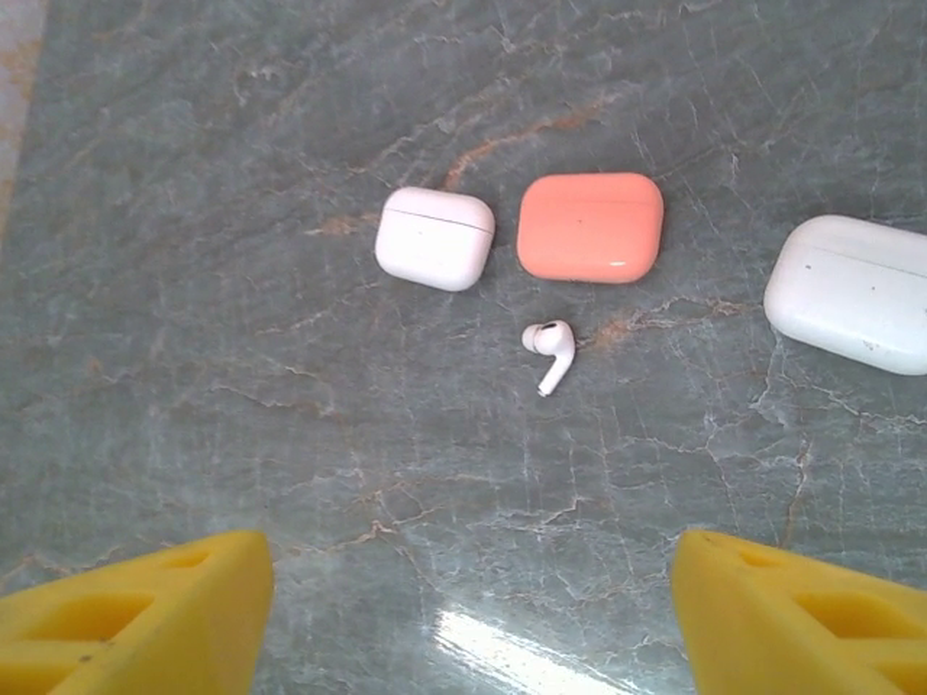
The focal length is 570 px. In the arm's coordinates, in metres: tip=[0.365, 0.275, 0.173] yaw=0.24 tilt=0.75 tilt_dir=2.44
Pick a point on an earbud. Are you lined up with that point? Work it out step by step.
Earbud: at (545, 339)
Spot straight below the gripper: (654, 474)
Offset right in the picture ≈ -0.041 m
Offset up in the picture ≈ 0.055 m
Picture right, in the arm's axes = (cos(yaw), sin(yaw)) = (cos(0.24), sin(0.24)) = (0.971, 0.238)
Picture up, in the arm's axes = (-sin(yaw), cos(yaw)) = (-0.238, 0.971)
Move = offset right * picture right + offset up * picture up = -0.041 * (0.971, 0.238) + 0.055 * (-0.238, 0.971) = (-0.053, 0.044) m
New position = tip + move = (0.365, 0.275) + (-0.053, 0.044) = (0.312, 0.319) m
Length of the move = sqrt((-0.053)^2 + 0.044^2) = 0.069 m
Lined up (within 0.02 m)? 0.069 >= 0.02, so no
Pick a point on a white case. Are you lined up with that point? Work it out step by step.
White case: at (848, 283)
Spot straight below the gripper: (654, 474)
Offset right in the picture ≈ 0.068 m
Offset up in the picture ≈ 0.067 m
Picture right, in the arm's axes = (cos(yaw), sin(yaw)) = (cos(0.24), sin(0.24)) = (0.971, 0.238)
Picture up, in the arm's axes = (-sin(yaw), cos(yaw)) = (-0.238, 0.971)
Move = offset right * picture right + offset up * picture up = 0.068 * (0.971, 0.238) + 0.067 * (-0.238, 0.971) = (0.050, 0.081) m
New position = tip + move = (0.365, 0.275) + (0.050, 0.081) = (0.415, 0.356) m
Length of the move = sqrt(0.050^2 + 0.081^2) = 0.095 m
Lined up (within 0.02 m)? 0.095 >= 0.02, so no
